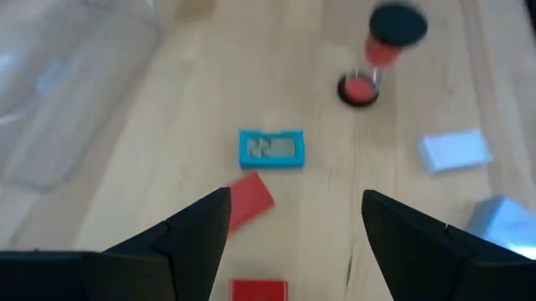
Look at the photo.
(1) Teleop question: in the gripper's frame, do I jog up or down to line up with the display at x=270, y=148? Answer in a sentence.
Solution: In the gripper's own frame, pointing straight at the display at x=270, y=148 requires the gripper to move down.
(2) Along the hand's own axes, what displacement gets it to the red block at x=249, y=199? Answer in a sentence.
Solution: The gripper should go 2.8 cm left, 6.4 cm down and 11.3 cm forward.
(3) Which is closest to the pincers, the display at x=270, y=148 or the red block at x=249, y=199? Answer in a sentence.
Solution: Closer one's the red block.
